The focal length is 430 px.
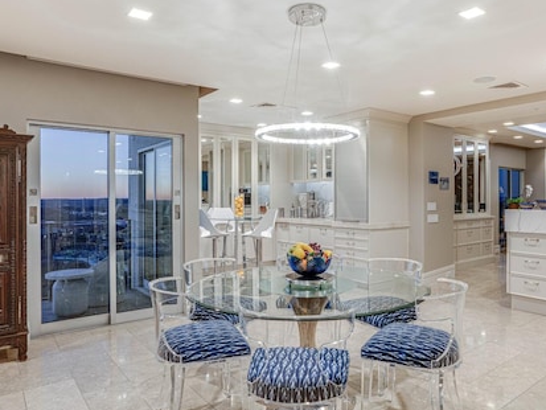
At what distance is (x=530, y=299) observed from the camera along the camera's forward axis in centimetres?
468

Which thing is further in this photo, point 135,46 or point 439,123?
point 439,123

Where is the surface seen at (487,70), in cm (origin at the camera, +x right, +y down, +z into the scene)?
(219, -137, 430)

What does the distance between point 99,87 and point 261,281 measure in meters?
2.73

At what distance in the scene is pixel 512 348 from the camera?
3.60 metres

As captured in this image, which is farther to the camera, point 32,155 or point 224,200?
point 224,200

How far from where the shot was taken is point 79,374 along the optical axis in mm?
3347

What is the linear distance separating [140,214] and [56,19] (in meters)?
2.21

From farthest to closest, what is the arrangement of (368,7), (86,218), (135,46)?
1. (86,218)
2. (135,46)
3. (368,7)

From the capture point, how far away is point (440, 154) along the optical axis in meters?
7.03

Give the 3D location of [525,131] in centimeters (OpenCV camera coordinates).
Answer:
(495, -143, 816)

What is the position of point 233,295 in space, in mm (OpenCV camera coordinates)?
(-248, 584, 2793)

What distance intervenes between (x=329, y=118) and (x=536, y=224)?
3.58 m

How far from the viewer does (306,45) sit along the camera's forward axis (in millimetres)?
3708

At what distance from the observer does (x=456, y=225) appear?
7.65 meters

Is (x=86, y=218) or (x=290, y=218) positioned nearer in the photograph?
(x=86, y=218)

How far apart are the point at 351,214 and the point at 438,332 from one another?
14.5ft

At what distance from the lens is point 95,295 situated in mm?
4694

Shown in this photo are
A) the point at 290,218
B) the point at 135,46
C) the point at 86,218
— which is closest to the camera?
the point at 135,46

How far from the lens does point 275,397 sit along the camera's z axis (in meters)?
1.95

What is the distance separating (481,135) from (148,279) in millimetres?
6654

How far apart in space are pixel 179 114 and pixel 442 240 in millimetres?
4623

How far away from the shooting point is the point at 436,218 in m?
6.90
